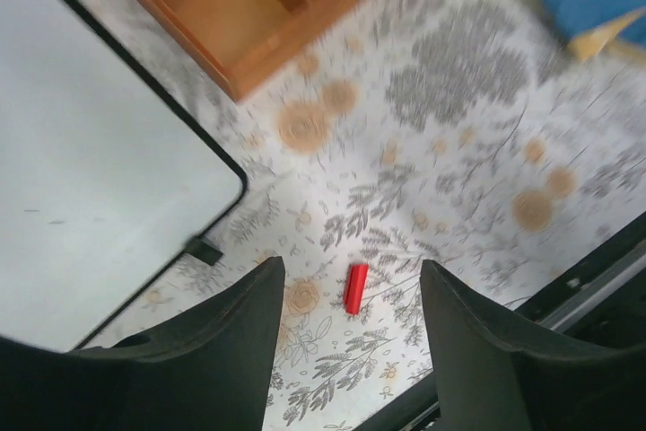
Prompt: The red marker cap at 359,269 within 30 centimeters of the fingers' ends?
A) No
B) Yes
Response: B) Yes

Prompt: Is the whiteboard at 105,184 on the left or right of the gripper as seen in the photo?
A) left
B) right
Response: A) left

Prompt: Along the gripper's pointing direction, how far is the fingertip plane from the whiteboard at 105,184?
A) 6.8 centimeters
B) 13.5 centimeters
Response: A) 6.8 centimeters

